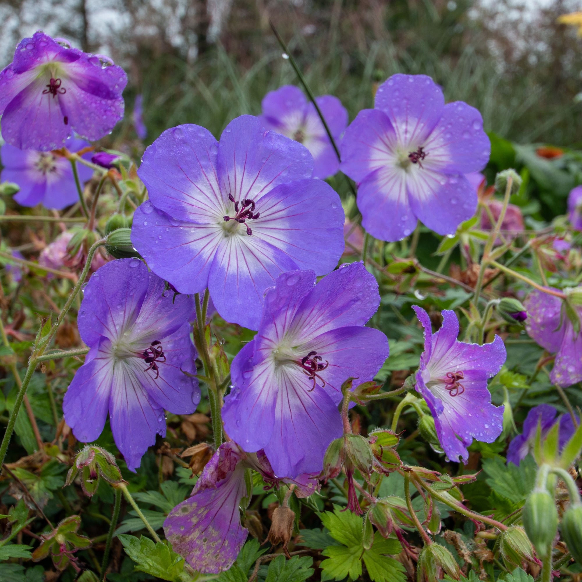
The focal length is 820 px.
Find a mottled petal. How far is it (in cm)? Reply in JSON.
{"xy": [210, 523], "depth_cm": 18.4}
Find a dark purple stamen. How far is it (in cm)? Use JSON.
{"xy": [313, 367], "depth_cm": 18.3}
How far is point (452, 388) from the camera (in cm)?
19.7
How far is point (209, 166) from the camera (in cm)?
19.3
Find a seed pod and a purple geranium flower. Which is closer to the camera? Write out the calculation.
Seed pod: at (540, 521), depth: about 15.6 cm
Purple geranium flower: at (234, 214), depth: about 20.0 cm
Comparison: 15.6 < 20.0
Answer: seed pod
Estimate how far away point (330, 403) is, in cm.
18.6
